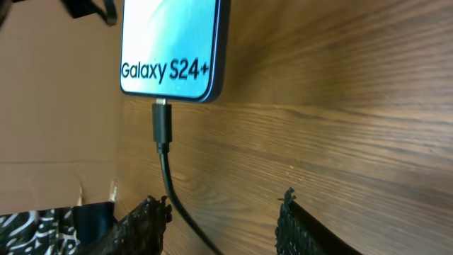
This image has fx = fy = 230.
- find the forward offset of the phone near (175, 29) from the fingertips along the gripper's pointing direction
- Around 40 millimetres.
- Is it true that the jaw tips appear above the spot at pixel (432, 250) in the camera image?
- Yes.
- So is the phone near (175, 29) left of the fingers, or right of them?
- Left.
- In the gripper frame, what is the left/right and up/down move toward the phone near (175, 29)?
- Left by 22 millimetres, up by 68 millimetres.
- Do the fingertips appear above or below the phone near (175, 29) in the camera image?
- Below.
